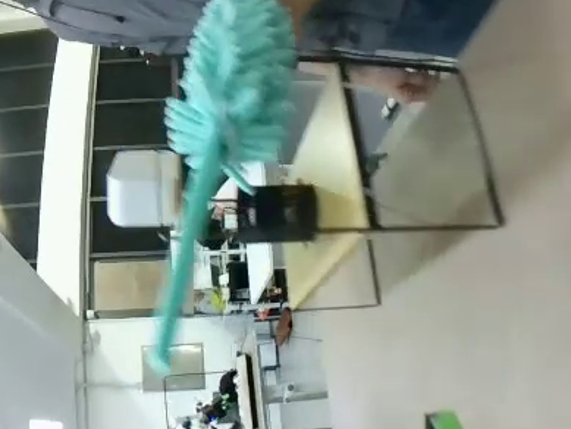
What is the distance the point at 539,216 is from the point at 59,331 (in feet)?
17.379

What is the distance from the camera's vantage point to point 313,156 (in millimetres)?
686

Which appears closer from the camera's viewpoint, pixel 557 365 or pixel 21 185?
pixel 557 365

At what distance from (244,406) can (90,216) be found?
14.421ft

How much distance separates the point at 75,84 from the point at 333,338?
239.04 inches

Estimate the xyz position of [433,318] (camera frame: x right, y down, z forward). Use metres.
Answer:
(0.207, 0.141, 0.708)

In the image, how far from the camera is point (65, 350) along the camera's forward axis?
5.058 m

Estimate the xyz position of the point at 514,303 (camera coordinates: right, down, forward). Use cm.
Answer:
(24.5, 9.0, 52.3)

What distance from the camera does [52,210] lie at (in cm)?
577.0

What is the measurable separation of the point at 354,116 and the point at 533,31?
20.9cm

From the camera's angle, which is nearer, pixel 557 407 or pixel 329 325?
pixel 557 407

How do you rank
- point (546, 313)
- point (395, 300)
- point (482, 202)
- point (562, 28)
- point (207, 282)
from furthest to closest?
point (207, 282)
point (395, 300)
point (482, 202)
point (546, 313)
point (562, 28)

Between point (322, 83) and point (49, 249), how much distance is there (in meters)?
5.756

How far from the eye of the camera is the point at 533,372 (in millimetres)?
485

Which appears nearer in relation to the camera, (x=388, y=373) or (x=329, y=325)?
(x=388, y=373)

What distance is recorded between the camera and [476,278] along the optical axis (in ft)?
1.972

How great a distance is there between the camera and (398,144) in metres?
0.810

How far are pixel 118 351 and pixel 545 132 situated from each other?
5911mm

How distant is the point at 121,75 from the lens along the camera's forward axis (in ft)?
21.714

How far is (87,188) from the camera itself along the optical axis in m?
6.000

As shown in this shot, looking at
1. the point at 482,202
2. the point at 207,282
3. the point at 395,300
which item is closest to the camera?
the point at 482,202

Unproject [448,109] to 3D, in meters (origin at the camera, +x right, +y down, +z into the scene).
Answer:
(0.208, -0.137, 0.651)

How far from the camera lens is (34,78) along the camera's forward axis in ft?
19.905
